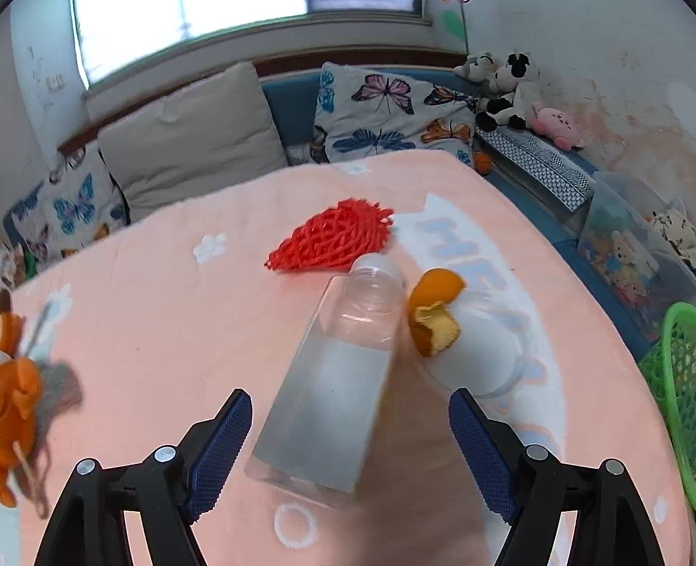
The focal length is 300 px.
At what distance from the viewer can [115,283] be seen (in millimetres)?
274

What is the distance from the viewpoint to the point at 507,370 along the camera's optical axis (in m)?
0.189

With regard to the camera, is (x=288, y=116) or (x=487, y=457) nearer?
(x=487, y=457)

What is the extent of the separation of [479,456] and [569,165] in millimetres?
1024

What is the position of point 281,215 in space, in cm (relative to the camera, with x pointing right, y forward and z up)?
(-7.2, 32.3, 7.5)

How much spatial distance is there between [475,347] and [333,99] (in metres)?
0.952

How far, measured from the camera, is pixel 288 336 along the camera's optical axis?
0.217 meters

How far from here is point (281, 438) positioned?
0.131 meters

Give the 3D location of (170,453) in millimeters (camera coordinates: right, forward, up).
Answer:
(-50, 64, -46)

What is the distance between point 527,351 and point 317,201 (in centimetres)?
26.1

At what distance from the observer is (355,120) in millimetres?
905

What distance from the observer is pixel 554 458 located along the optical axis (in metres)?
0.060

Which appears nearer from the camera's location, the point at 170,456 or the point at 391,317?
the point at 170,456

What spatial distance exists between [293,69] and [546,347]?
1.347 m

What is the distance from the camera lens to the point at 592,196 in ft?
2.120

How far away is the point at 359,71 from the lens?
85.3 centimetres

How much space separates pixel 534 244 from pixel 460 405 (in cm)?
25.2

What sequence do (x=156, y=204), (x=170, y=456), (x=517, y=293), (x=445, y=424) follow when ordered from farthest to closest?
(x=156, y=204), (x=517, y=293), (x=445, y=424), (x=170, y=456)

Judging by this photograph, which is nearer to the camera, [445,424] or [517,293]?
[445,424]

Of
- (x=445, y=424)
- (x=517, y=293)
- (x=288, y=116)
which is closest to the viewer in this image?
(x=445, y=424)

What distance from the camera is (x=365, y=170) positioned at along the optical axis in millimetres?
391

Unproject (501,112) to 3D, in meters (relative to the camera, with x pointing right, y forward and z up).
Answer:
(0.575, 0.917, 0.661)

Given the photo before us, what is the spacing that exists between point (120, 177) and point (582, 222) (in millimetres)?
1497
